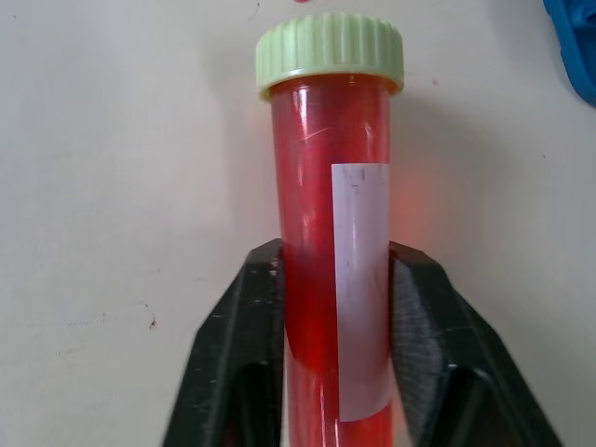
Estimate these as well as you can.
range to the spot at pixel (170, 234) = 3.9 inches.
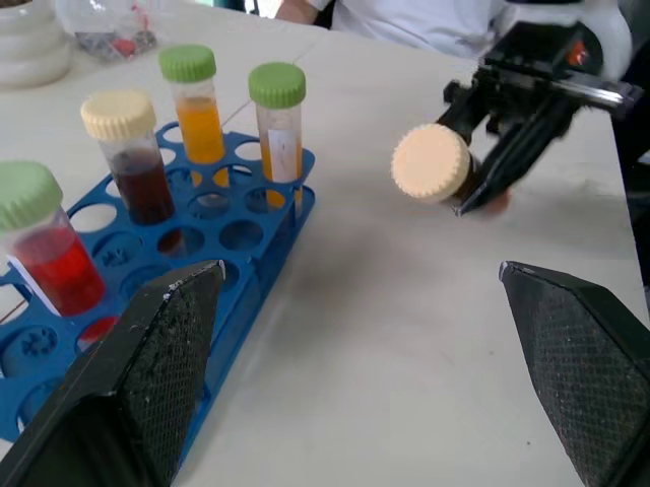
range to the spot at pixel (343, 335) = 10.0 inches.
